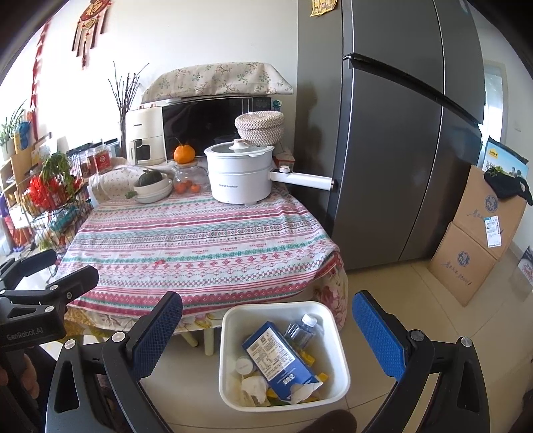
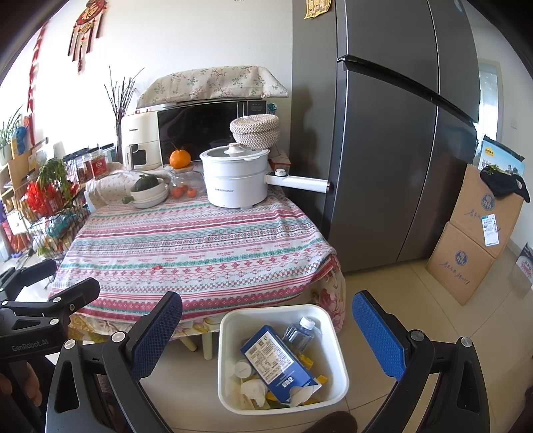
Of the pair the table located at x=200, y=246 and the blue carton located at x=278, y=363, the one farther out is the table.
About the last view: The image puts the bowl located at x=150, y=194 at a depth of 660 millimetres.
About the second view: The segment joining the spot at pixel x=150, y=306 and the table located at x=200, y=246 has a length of 200 millimetres.
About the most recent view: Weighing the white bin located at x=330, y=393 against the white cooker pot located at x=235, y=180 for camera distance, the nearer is the white bin.
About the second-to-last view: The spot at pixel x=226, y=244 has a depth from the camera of 492 millimetres.
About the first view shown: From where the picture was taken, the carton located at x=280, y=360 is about 338 millimetres away.
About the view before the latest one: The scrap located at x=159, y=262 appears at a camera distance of 430 millimetres.
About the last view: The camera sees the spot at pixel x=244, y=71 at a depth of 581 millimetres.
